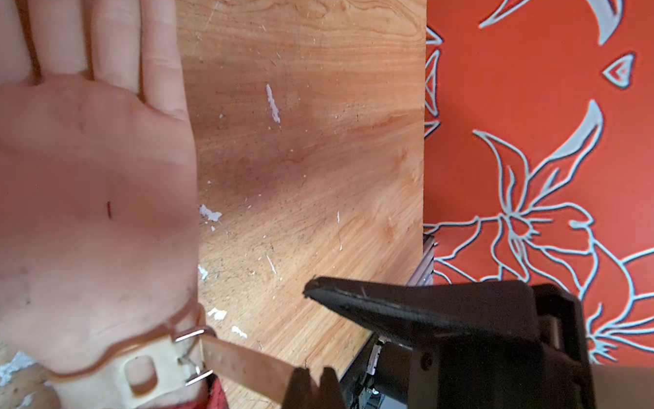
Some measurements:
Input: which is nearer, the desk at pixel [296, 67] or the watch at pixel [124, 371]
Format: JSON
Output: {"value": "watch"}
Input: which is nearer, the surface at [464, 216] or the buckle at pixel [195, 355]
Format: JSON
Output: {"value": "buckle at pixel [195, 355]"}
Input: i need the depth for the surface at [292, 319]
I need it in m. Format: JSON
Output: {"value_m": 0.294}
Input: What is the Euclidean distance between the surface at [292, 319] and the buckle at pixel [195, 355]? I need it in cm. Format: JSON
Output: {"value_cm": 15.5}
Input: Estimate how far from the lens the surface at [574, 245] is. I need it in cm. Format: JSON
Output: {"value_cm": 57.5}
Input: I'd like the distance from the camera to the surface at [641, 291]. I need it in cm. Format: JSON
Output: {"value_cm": 54.8}
